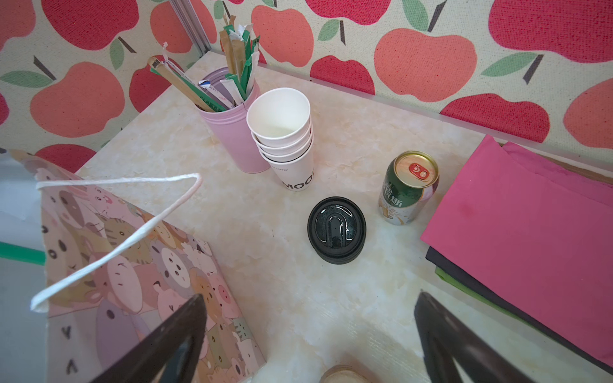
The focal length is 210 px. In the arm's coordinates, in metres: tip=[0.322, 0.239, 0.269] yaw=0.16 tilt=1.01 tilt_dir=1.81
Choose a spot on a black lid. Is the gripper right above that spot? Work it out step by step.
Black lid: at (337, 224)
Going straight down, the gripper lands at: (330, 314)
Gap right in the picture ~ 0.018 m
Gap up in the picture ~ 0.106 m
Picture right, in the arm's axes = (cos(yaw), sin(yaw)) = (cos(0.16), sin(0.16)) = (0.987, 0.159)
Picture up, in the arm's axes = (-sin(yaw), cos(yaw)) = (-0.159, 0.987)
Move = gap right * picture right + gap up * picture up = 0.018 * (0.987, 0.159) + 0.106 * (-0.159, 0.987) = (0.001, 0.107) m
Target = tip + move = (0.322, 0.239) + (0.001, 0.107) = (0.323, 0.346) m
Distance to move = sqrt(0.001**2 + 0.107**2) = 0.107 m
Lined up (within 0.02 m)? 0.107 >= 0.02, so no
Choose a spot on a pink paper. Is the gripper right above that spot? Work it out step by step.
Pink paper: at (524, 233)
Going straight down, the gripper lands at: (330, 314)
Gap right in the picture ~ 0.259 m
Gap up in the picture ~ 0.082 m
Picture right, in the arm's axes = (cos(yaw), sin(yaw)) = (cos(0.16), sin(0.16)) = (0.987, 0.159)
Picture up, in the arm's axes = (-sin(yaw), cos(yaw)) = (-0.159, 0.987)
Move = gap right * picture right + gap up * picture up = 0.259 * (0.987, 0.159) + 0.082 * (-0.159, 0.987) = (0.243, 0.122) m
Target = tip + move = (0.322, 0.239) + (0.243, 0.122) = (0.565, 0.361) m
Distance to move = sqrt(0.243**2 + 0.122**2) = 0.272 m
Lined up (within 0.02 m)? 0.272 >= 0.02, so no
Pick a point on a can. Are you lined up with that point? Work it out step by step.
Can: at (412, 174)
Going straight down, the gripper lands at: (330, 314)
Gap right in the picture ~ 0.116 m
Gap up in the picture ~ 0.142 m
Picture right, in the arm's axes = (cos(yaw), sin(yaw)) = (cos(0.16), sin(0.16)) = (0.987, 0.159)
Picture up, in the arm's axes = (-sin(yaw), cos(yaw)) = (-0.159, 0.987)
Move = gap right * picture right + gap up * picture up = 0.116 * (0.987, 0.159) + 0.142 * (-0.159, 0.987) = (0.092, 0.159) m
Target = tip + move = (0.322, 0.239) + (0.092, 0.159) = (0.414, 0.398) m
Distance to move = sqrt(0.092**2 + 0.159**2) = 0.184 m
Lined up (within 0.02 m)? 0.184 >= 0.02, so no
